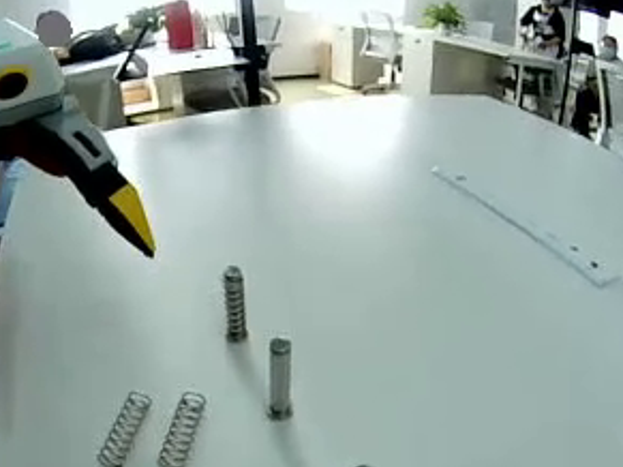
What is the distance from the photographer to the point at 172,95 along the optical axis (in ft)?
10.12

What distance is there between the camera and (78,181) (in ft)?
0.91

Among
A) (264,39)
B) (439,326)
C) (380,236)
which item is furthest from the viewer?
(264,39)

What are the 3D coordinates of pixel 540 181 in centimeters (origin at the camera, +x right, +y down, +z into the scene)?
(36.3, -9.1, 65.0)

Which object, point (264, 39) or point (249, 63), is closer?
point (249, 63)

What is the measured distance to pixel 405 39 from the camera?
4.03 m

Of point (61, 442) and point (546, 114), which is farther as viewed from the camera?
point (546, 114)

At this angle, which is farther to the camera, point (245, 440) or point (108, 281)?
point (108, 281)

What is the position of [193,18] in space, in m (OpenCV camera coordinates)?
(-0.581, -1.199, 2.239)

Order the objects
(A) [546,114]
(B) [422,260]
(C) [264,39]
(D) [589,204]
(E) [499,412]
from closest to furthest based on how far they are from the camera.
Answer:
(E) [499,412] < (B) [422,260] < (D) [589,204] < (C) [264,39] < (A) [546,114]

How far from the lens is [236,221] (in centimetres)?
47.7

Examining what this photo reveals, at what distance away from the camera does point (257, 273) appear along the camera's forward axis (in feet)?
1.30

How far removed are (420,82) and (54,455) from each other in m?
4.23

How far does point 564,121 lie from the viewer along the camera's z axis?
12.518 feet

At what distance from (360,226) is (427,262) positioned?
0.09 m

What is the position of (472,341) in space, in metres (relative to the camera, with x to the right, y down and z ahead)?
(0.128, 0.079, 0.332)

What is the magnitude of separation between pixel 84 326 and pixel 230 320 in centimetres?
12.1

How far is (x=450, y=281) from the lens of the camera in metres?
0.40

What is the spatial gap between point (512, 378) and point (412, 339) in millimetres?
83

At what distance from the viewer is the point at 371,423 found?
262mm

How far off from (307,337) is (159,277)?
148mm

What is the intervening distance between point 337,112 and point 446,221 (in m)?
0.47

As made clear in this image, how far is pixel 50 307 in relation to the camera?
0.34 meters
